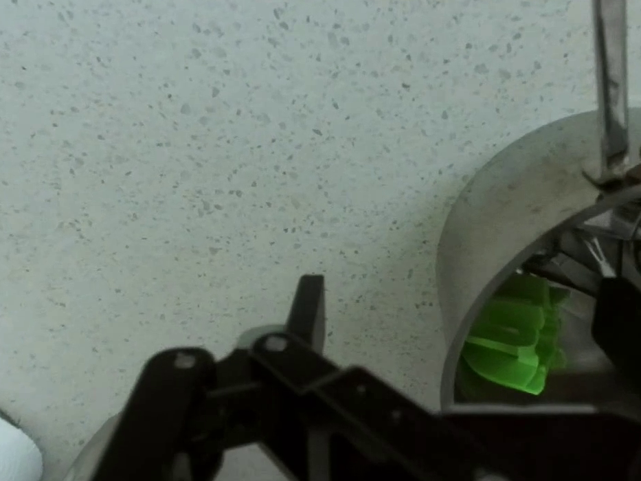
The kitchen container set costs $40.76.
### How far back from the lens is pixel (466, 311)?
I'd estimate 17.2 cm.

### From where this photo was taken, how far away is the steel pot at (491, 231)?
Somewhere near 18.7 cm.

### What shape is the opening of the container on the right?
The opening looks round.

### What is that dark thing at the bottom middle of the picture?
Part of a black gripper

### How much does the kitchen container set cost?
The kitchen container set costs $40.76.

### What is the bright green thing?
It is a translucent green object with ridges or folds, possibly made of plastic.

